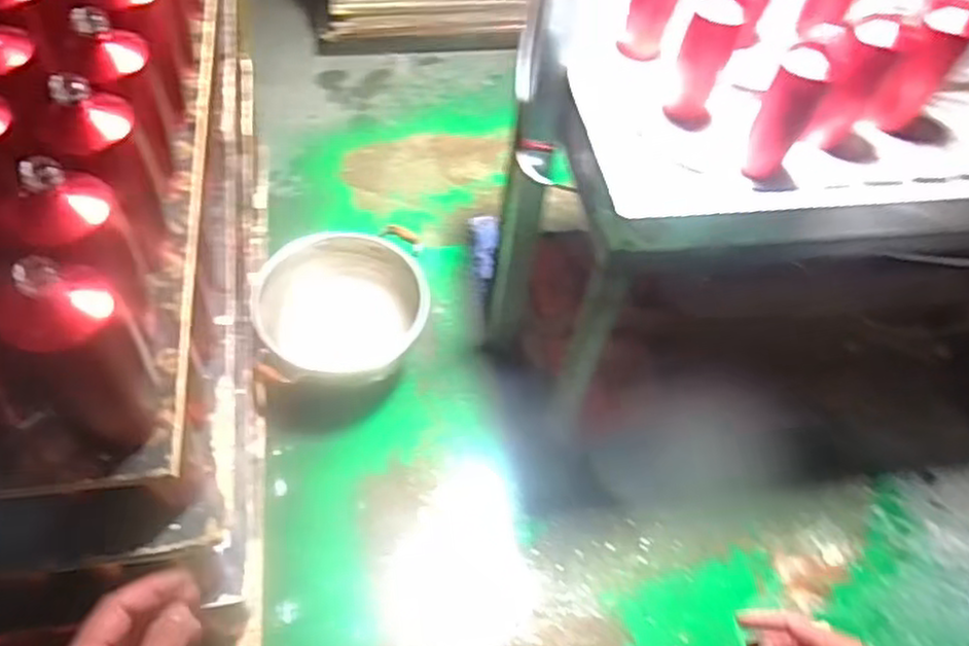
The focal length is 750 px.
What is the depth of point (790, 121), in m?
0.939
